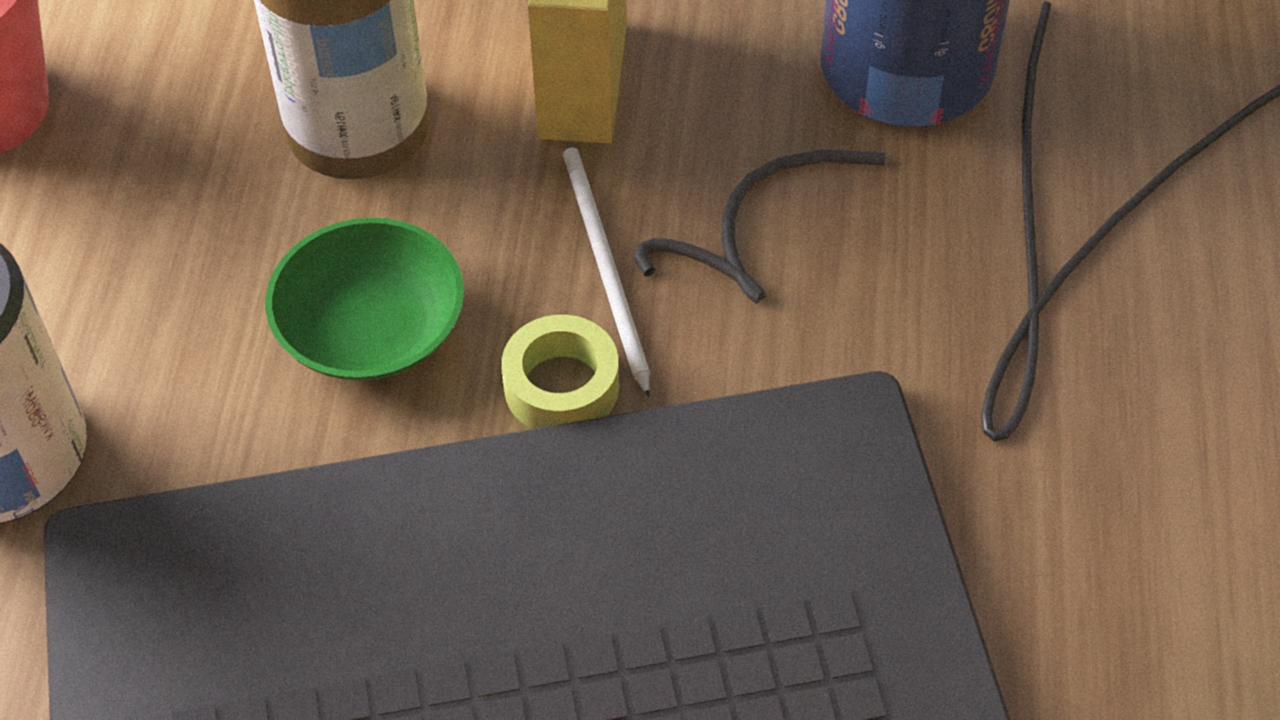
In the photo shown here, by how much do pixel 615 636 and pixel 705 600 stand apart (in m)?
0.038

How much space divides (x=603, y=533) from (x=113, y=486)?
20.5 cm

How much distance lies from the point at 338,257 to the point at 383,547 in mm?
149

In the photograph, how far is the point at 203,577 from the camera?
78.8cm

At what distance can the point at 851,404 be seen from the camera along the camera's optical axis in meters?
0.833

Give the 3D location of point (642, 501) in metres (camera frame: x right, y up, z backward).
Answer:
(0.001, -0.057, -0.807)

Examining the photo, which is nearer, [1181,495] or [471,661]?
[471,661]

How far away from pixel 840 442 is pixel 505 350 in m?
0.145

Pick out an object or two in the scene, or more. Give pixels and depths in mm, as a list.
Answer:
- pen (607, 269): 880 mm

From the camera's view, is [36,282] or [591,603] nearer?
[591,603]

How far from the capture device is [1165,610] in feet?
2.595

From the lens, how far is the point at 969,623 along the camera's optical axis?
30.51 inches

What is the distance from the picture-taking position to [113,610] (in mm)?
780

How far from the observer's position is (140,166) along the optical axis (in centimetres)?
92.5

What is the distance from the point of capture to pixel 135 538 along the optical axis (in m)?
0.799

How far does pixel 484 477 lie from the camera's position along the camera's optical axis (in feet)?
2.670

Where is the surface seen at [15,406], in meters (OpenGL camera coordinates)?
(-0.238, -0.018, -0.765)

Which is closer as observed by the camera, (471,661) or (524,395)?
(471,661)
